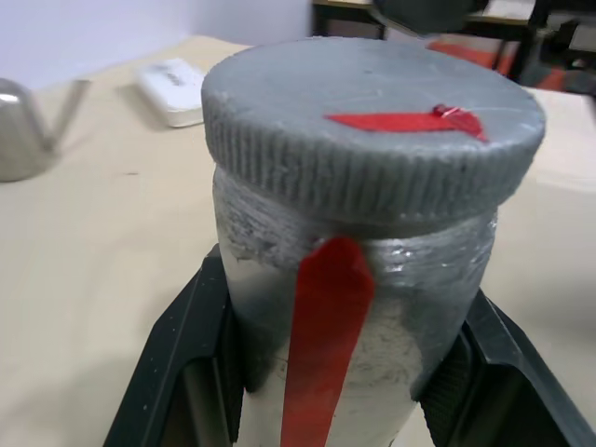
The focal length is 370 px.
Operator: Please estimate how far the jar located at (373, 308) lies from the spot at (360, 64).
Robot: 4.1 centimeters
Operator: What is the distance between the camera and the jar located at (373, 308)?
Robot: 5.4 centimeters
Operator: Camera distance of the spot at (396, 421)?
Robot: 7.2 centimeters
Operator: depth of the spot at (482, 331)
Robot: 6.1 centimeters
